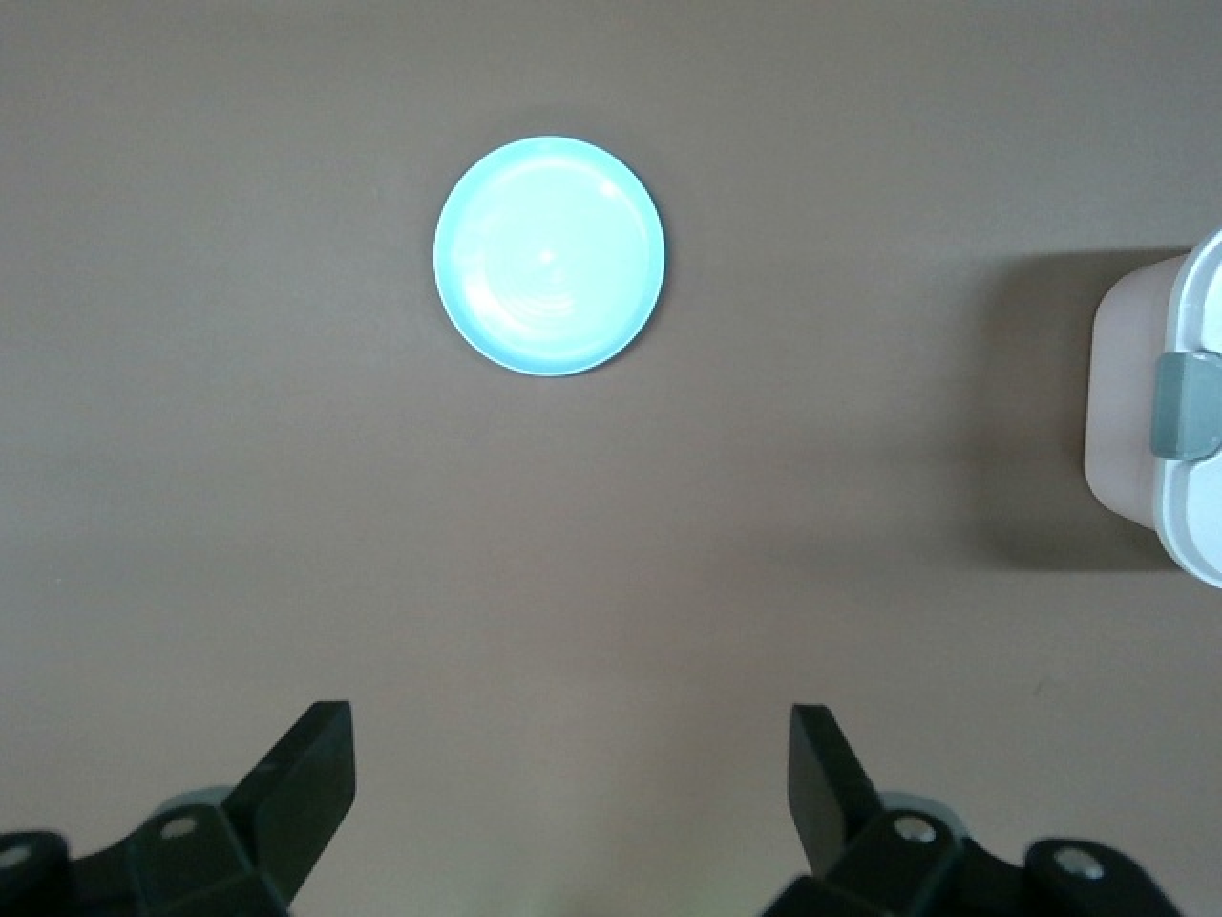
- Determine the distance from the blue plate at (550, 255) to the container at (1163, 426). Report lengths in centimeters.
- Approx. 44.1 centimeters.
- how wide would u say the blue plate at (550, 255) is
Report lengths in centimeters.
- Approx. 18.5 centimeters.
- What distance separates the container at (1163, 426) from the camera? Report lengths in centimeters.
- Approx. 44.9 centimeters.
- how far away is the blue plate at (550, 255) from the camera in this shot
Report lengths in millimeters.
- Approx. 599 millimeters.
